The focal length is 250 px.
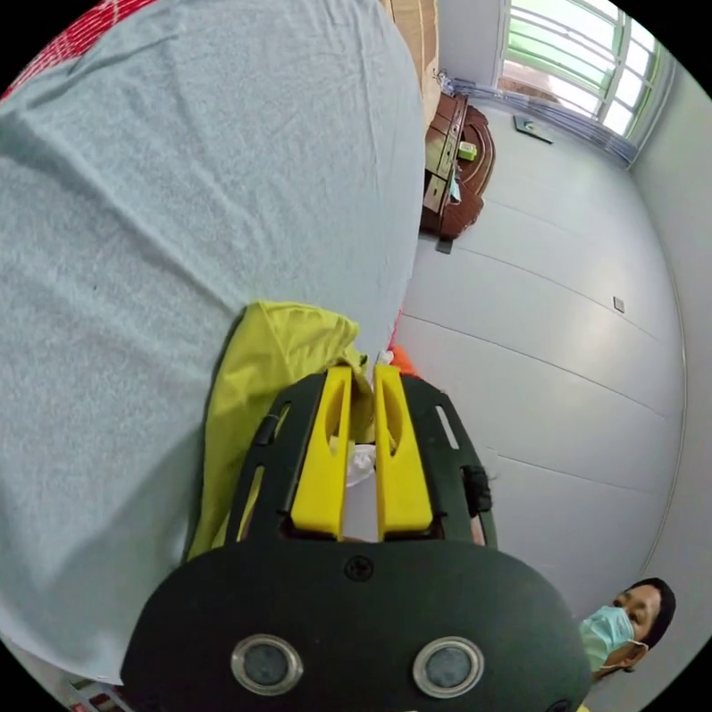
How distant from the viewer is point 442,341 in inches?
61.55

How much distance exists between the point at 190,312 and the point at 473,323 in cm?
168.0

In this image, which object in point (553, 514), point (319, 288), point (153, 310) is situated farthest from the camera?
point (553, 514)

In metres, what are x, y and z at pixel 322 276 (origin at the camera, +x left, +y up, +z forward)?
(0.044, 0.102, 0.311)

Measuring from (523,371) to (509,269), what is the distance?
2.507 ft

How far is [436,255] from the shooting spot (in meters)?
1.72

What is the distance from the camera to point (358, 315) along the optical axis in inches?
21.23

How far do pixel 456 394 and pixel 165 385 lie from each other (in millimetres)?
1546

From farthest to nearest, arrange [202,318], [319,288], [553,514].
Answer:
[553,514] → [319,288] → [202,318]

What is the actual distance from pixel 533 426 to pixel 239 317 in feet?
5.72

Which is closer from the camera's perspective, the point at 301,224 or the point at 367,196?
the point at 301,224

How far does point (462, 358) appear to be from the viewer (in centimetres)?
151.6

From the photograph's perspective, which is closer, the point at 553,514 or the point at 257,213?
the point at 257,213

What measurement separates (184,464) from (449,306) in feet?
5.56

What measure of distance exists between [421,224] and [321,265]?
5.795 ft

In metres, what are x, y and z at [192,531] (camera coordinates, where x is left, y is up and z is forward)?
(0.153, -0.159, 0.166)

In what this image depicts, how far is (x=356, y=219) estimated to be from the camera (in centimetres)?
36.0

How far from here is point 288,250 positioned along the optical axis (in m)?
0.22

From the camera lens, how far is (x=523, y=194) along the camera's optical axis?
5.638 feet

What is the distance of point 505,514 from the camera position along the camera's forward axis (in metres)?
1.22

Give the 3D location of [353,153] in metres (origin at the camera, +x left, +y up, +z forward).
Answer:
(0.005, 0.266, 0.268)

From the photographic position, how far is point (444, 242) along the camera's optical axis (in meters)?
1.74

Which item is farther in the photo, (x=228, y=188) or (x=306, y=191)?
(x=306, y=191)
